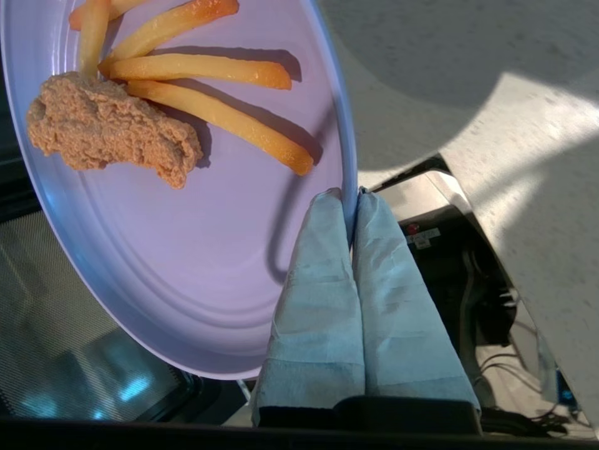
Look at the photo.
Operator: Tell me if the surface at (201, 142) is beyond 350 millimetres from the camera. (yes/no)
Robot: no
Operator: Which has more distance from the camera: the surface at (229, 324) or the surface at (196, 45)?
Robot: the surface at (229, 324)
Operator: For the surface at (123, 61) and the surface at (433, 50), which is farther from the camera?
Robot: the surface at (433, 50)
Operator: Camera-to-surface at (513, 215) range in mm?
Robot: 239 millimetres
